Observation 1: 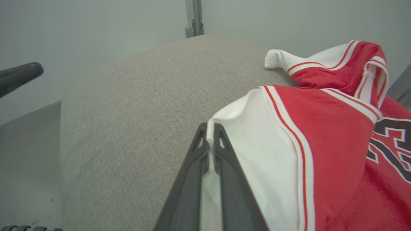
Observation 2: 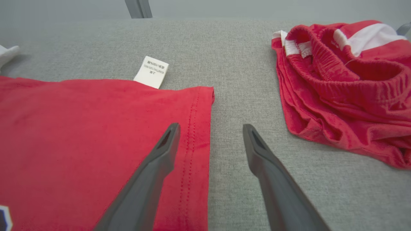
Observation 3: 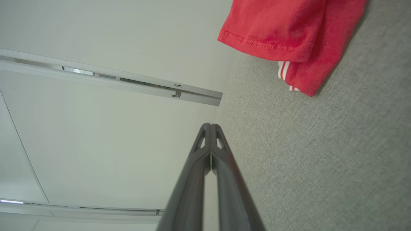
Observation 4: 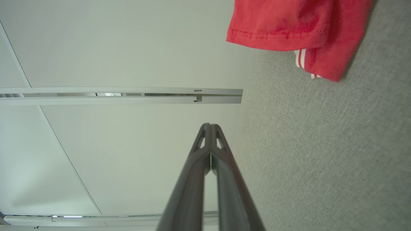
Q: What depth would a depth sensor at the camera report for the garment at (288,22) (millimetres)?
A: The distance from the camera to the garment at (288,22) is 134 mm.
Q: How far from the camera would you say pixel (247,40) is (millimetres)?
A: Looking through the camera, pixel (247,40) is about 192 mm away.
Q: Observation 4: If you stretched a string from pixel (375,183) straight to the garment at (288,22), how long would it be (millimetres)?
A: Pixel (375,183) and the garment at (288,22) sit about 141 mm from each other.
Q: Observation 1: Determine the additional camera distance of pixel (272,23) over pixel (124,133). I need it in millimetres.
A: The difference in camera distance, pixel (272,23) minus pixel (124,133), is 392 mm.
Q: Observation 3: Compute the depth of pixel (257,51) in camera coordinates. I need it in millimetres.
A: The range from the camera to pixel (257,51) is 173 mm.
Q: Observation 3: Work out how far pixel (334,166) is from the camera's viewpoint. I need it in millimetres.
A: Measured from the camera, pixel (334,166) is 127 mm away.
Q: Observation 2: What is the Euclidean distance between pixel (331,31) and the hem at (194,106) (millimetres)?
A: The hem at (194,106) lies at a distance from pixel (331,31) of about 155 mm.
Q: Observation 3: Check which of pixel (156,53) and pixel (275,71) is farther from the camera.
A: Depth comparison of pixel (156,53) and pixel (275,71): the farther is pixel (156,53).
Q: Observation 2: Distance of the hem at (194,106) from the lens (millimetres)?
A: Along the camera's viewing axis, the hem at (194,106) is 137 mm out.
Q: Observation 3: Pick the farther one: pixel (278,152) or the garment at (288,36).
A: Out of pixel (278,152) and the garment at (288,36), the one further from the camera is pixel (278,152).
